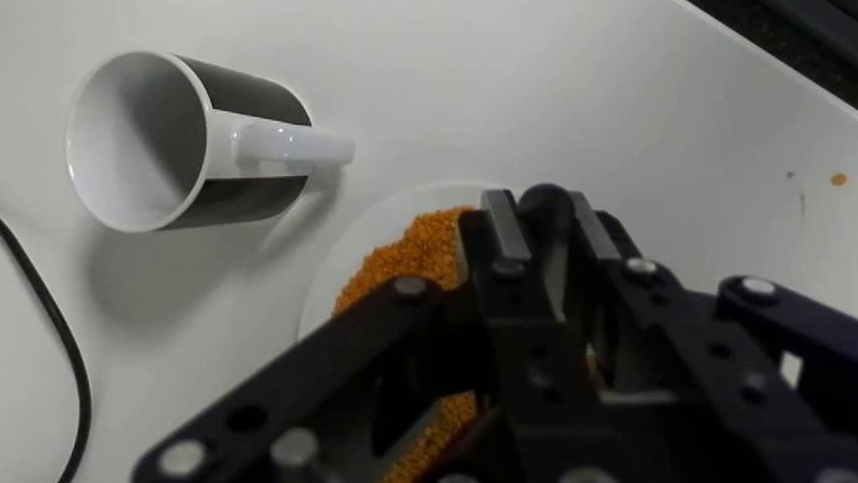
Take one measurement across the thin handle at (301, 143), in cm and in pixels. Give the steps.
Physical size ≈ 6.0 cm
Edge pixels: (237, 139), (355, 147)
Size in the image = √((355 - 237)² + (147 - 139)²) = 118 px
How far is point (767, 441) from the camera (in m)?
0.075
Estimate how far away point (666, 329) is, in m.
0.100
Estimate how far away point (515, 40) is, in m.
0.356
